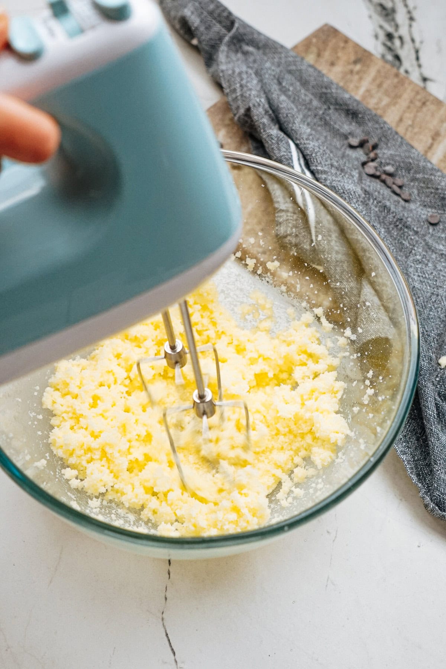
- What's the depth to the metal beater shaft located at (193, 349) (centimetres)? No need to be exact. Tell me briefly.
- Roughly 45 cm.
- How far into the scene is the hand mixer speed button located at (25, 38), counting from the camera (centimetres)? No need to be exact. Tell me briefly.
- Depth: 33 cm.
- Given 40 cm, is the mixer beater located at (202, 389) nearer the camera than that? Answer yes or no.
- no
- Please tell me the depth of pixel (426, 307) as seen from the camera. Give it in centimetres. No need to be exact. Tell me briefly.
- Looks like 57 cm.
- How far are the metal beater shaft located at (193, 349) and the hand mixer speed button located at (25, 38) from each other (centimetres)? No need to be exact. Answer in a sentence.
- They're about 18 cm apart.
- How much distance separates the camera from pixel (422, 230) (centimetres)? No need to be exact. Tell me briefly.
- 60 cm, roughly.
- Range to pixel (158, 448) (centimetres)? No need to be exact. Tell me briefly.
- Somewhere near 52 cm.
